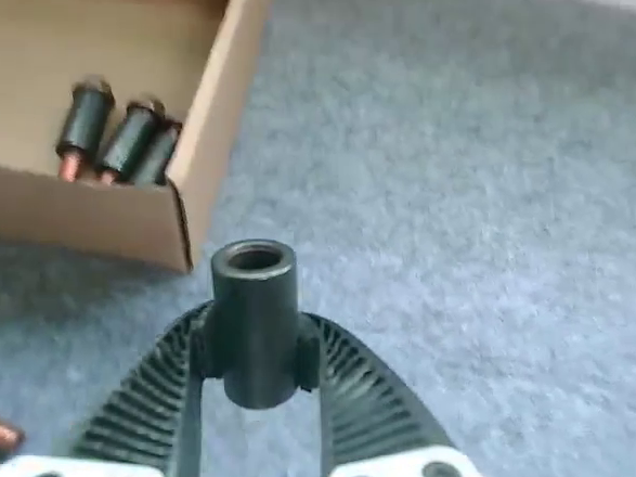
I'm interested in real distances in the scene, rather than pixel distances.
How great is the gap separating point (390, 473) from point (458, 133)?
238 mm

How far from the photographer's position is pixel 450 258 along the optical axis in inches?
9.45

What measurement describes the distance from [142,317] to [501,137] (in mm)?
217

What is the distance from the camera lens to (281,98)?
284 millimetres

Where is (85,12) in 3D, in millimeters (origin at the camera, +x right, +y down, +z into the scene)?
(-143, -138, 298)

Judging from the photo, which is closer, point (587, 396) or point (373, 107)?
point (587, 396)

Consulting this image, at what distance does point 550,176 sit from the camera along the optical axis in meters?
0.273

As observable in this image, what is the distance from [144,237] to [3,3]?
0.208 m

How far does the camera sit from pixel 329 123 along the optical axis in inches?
10.92

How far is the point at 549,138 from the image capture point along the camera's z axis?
0.941 feet

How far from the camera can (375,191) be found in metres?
0.257

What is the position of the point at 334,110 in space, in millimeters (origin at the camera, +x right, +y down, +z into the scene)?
(9, -75, 283)

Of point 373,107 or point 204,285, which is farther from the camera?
point 373,107

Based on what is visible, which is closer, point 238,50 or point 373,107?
point 238,50

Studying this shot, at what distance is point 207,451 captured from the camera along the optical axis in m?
0.188

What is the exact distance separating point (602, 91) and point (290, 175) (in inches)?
8.36

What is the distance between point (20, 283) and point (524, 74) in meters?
0.307

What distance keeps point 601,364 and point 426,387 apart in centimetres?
8.2

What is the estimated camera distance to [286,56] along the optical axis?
30.1 cm

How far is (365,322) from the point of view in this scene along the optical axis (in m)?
0.220

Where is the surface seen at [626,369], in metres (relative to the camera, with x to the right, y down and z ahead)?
(0.138, 0.058, 0.220)
